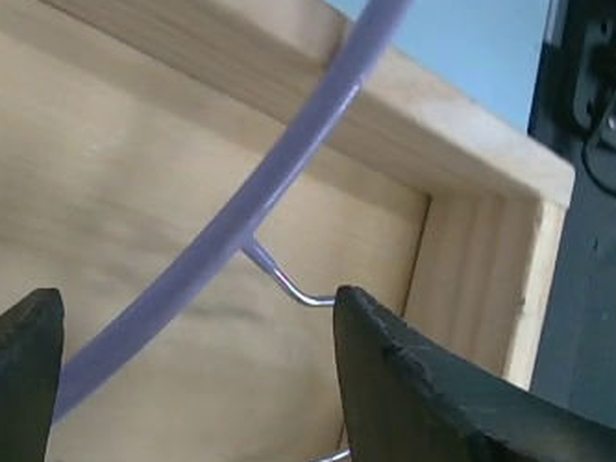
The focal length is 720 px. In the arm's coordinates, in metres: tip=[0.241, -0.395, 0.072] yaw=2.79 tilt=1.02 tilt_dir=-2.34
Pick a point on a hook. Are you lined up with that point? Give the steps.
Hook: at (302, 296)
Where the gripper would land, going straight down: (138, 298)
Error right in the image ≈ 0.078 m
Error up in the image ≈ -0.007 m
Image right, in the arm's axes = (cos(yaw), sin(yaw)) = (cos(2.79), sin(2.79)) = (-0.939, 0.344)
Image up, in the arm's axes = (-sin(yaw), cos(yaw)) = (-0.344, -0.939)
Move = error right · image right + error up · image up = 0.078 · (-0.939, 0.344) + (-0.007) · (-0.344, -0.939) = (-0.071, 0.033) m
Goal = tip + move = (0.241, -0.395) + (-0.071, 0.033) = (0.170, -0.362) m
Distance to move = √((-0.071)² + 0.033²) = 0.078 m
Lined up (within 0.02 m)? 0.078 ≥ 0.02, so no
